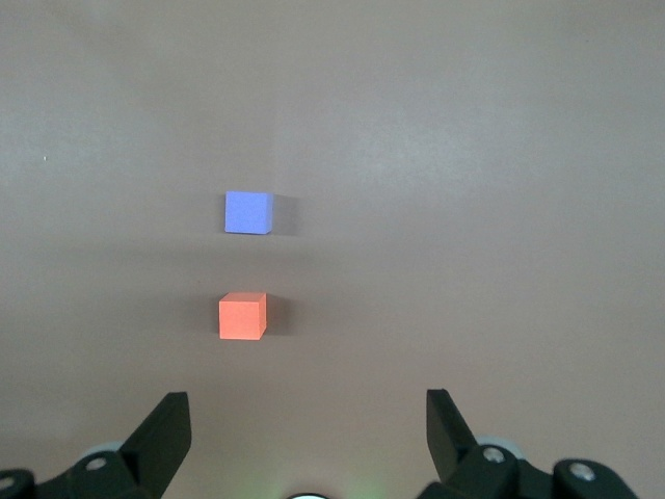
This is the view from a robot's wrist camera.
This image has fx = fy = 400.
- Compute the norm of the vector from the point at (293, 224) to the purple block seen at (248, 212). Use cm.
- A straight line from the point at (293, 224) to the purple block seen at (248, 212) would be 8.5 centimeters long.
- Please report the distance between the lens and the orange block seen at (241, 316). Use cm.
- The orange block seen at (241, 316) lies at roughly 62.3 centimeters from the camera.
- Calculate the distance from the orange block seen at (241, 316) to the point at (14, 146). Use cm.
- The distance separating the orange block seen at (241, 316) and the point at (14, 146) is roughly 46.8 centimeters.
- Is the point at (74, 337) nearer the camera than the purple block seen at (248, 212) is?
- no
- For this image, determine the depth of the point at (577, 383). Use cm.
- The range from the camera to the point at (577, 383) is 68.5 centimeters.
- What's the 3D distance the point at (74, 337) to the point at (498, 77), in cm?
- distance from the point at (74, 337) to the point at (498, 77) is roughly 82.6 centimeters
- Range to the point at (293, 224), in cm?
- From where the picture was taken, the point at (293, 224) is about 65.7 centimeters away.
